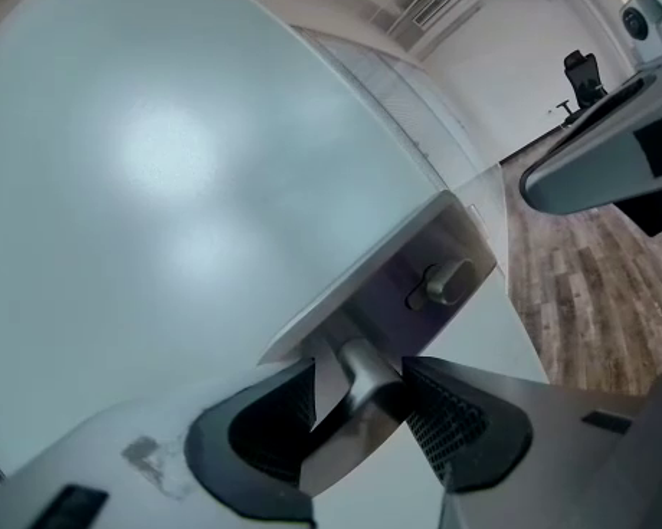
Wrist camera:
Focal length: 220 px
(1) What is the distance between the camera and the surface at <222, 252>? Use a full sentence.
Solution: The surface at <222, 252> sits 484 mm from the camera.
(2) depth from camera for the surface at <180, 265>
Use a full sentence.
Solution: As far as I can tell, the surface at <180, 265> is 430 mm from the camera.
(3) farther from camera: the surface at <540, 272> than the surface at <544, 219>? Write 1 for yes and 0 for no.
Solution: 0
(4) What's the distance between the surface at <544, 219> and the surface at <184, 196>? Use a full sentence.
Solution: The real-world distance between the surface at <544, 219> and the surface at <184, 196> is approximately 2577 mm.
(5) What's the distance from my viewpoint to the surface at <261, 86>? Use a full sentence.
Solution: Relative to the camera, the surface at <261, 86> sits at a depth of 699 mm.
